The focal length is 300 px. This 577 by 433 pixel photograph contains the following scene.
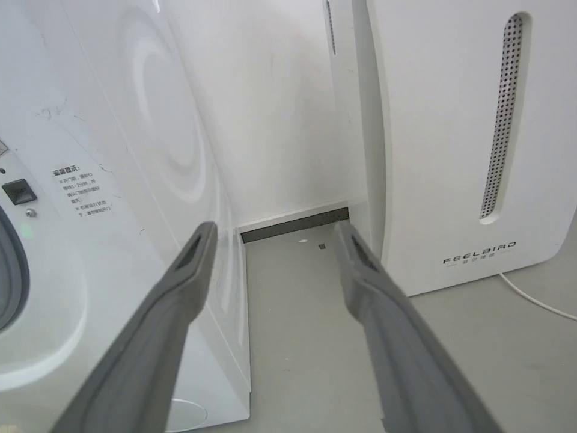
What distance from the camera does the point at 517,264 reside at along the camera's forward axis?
2.032ft

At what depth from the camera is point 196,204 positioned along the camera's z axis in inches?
18.50

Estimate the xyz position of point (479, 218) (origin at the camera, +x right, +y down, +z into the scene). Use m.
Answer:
(0.328, 0.002, 0.522)

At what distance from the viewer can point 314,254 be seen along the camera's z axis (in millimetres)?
824

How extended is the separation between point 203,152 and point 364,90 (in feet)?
1.149

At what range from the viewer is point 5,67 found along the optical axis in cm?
18.7

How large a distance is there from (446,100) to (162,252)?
405mm

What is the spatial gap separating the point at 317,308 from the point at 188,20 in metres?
0.695

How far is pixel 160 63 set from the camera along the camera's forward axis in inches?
17.91

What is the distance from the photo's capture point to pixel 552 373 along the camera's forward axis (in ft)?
1.558

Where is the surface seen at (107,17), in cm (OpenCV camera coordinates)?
(-19.3, -21.3, 29.6)

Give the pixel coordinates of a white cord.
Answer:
(576, 319)

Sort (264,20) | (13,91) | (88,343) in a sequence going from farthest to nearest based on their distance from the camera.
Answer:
(264,20) → (88,343) → (13,91)

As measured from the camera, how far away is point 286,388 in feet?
1.765

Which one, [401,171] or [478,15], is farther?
[401,171]

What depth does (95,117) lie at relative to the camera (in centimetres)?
23.0

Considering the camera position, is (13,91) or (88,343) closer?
(13,91)

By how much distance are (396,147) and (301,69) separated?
1.260 feet
